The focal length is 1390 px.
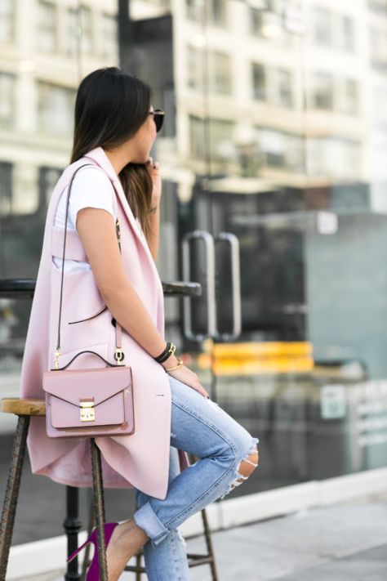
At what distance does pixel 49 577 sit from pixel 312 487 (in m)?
2.45

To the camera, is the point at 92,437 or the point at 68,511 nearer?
the point at 92,437

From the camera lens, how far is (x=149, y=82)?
22.4ft

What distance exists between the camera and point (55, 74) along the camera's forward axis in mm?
6347

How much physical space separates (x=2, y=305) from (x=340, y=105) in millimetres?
2911

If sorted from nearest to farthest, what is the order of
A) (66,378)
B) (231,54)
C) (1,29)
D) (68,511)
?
(66,378)
(68,511)
(1,29)
(231,54)

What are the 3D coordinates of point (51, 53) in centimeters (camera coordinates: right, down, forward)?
(-65, -107, 632)

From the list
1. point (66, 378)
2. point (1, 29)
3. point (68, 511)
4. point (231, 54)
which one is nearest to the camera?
point (66, 378)

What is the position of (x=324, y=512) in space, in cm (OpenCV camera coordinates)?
(72, 121, 761)

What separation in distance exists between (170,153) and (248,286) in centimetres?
98

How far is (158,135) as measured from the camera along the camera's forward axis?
22.8 ft

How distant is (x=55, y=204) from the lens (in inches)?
149

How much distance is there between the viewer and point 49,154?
6.39 meters

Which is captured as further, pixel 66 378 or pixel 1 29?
pixel 1 29

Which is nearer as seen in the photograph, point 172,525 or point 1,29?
point 172,525

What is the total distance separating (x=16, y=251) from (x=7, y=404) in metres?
2.68

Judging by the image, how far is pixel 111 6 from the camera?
652 cm

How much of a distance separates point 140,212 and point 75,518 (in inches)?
39.9

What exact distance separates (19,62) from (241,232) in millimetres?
1757

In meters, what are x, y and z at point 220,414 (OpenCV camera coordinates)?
(0.07, 0.34, 3.77)

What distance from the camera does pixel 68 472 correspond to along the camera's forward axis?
157 inches

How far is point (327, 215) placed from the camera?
826 cm

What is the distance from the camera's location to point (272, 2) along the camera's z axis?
309 inches
